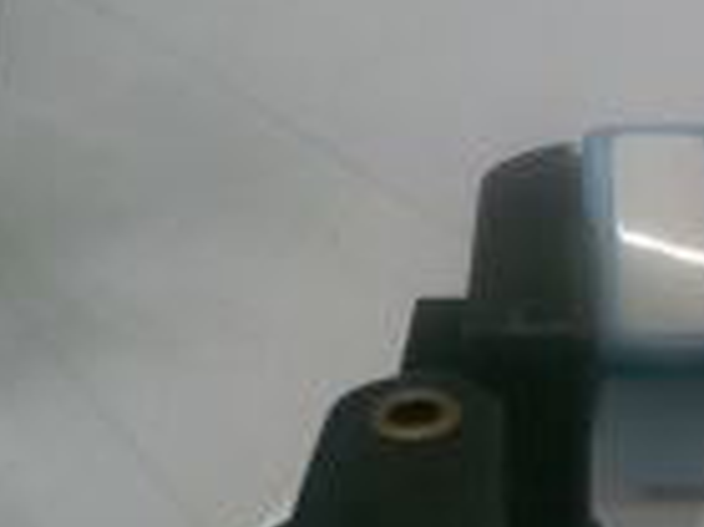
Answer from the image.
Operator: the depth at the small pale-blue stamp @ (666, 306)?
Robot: 0.083 meters.
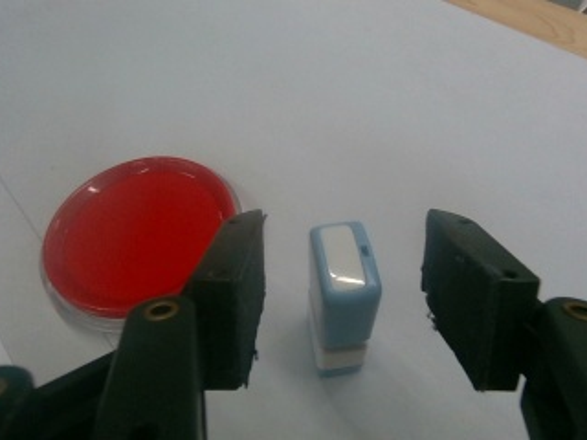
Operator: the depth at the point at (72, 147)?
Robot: 0.213 meters.
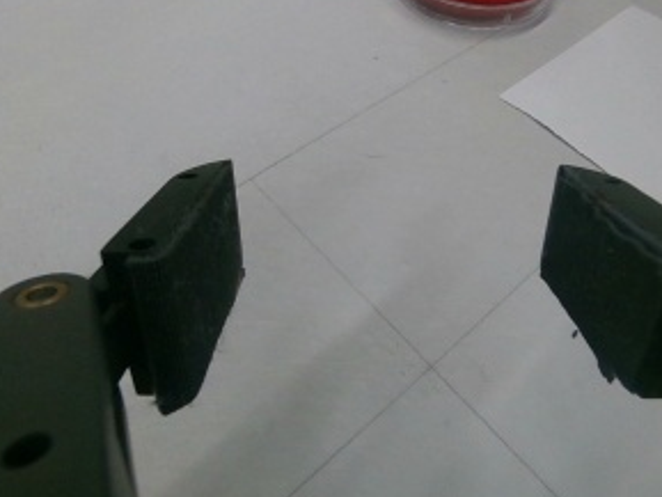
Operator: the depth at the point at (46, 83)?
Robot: 0.211 meters.
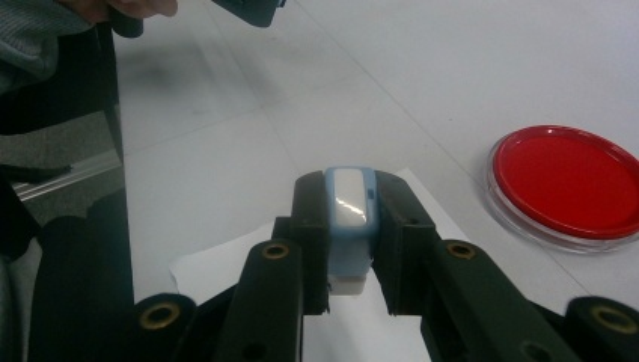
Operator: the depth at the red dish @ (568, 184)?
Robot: 0.174 meters.
